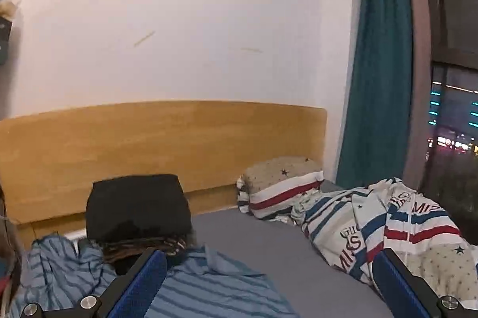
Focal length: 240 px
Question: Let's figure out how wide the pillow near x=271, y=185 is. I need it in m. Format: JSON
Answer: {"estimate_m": 0.35}

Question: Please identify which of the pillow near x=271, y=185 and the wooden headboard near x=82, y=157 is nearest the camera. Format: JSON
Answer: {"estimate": "wooden headboard"}

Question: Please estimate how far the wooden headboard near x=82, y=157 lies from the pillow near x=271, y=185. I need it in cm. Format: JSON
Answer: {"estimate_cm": 72}

